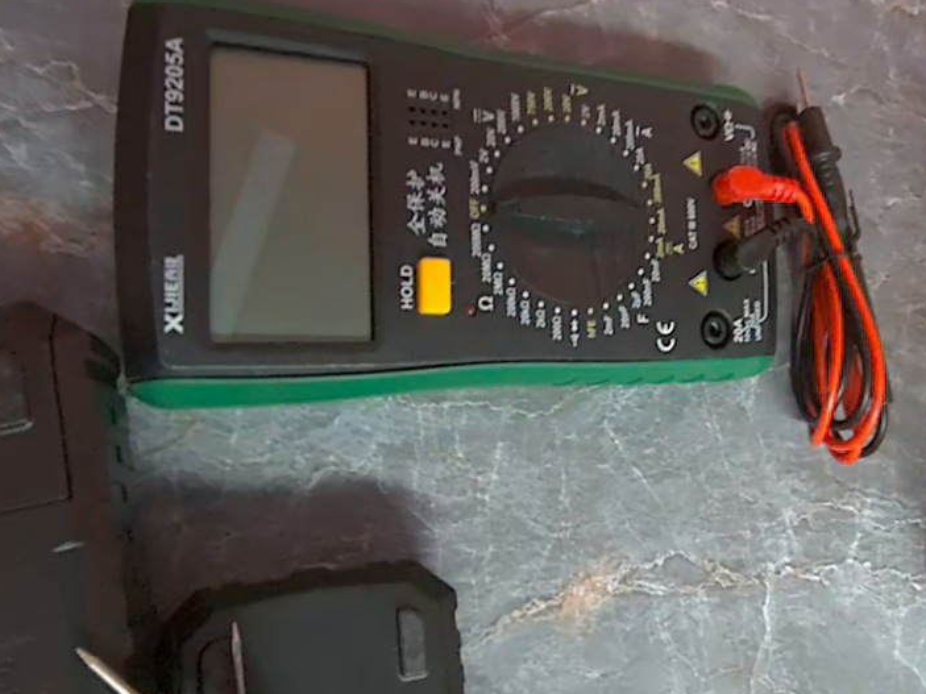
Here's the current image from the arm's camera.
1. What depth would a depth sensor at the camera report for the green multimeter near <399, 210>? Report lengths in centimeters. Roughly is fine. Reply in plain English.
About 21 centimeters.
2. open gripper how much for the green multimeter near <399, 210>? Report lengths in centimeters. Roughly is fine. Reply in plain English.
That'd be about 8 centimeters.
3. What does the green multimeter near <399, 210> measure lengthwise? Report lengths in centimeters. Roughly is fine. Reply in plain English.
I'd put the green multimeter near <399, 210> at 15 centimeters.
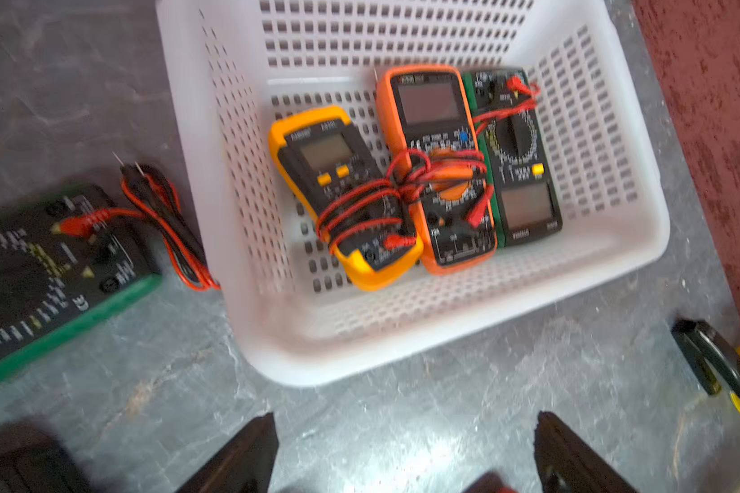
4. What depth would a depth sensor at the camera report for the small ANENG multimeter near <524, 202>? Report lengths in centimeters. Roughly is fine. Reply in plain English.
About 31 centimeters.
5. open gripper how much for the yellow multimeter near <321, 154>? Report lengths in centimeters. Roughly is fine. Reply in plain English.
That'd be about 7 centimeters.
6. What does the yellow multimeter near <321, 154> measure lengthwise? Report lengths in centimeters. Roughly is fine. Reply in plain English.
I'd put the yellow multimeter near <321, 154> at 14 centimeters.
